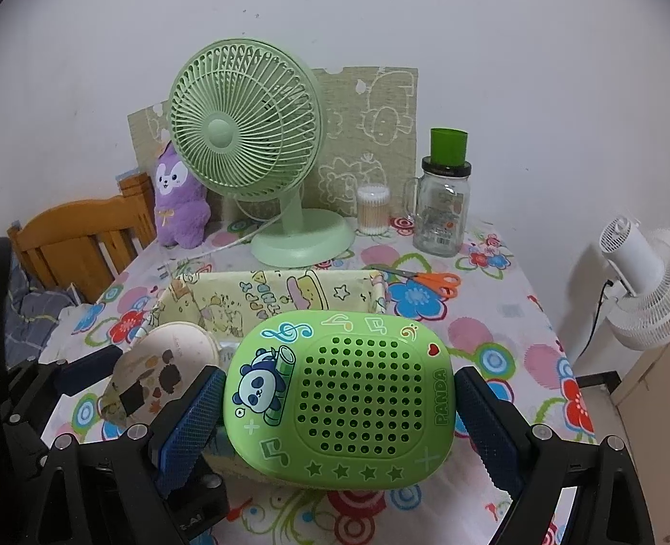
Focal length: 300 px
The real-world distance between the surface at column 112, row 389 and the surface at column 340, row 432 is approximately 16.1 cm.
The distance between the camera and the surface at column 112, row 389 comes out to 14.5 cm.
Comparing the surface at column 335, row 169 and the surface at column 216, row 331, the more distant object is the surface at column 335, row 169.
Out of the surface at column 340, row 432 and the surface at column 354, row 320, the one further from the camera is the surface at column 354, row 320.
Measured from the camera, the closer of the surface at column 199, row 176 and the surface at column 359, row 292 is the surface at column 359, row 292.
